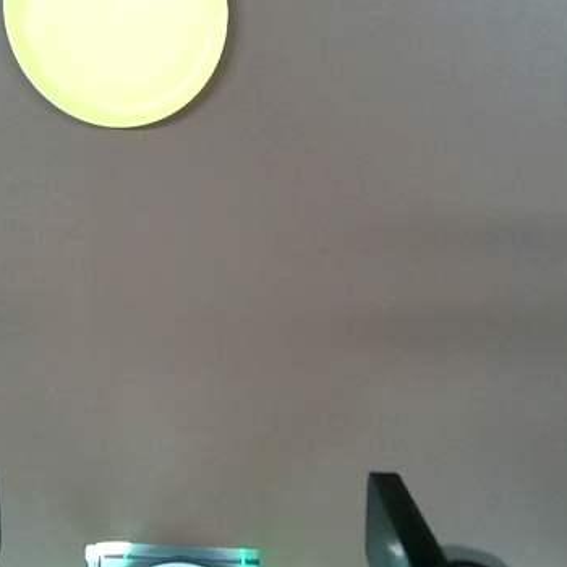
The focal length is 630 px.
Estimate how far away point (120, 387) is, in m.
0.639
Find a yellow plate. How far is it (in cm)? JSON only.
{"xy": [114, 7], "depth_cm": 52.7}
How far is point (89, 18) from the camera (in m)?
0.530
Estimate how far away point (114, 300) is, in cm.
61.1
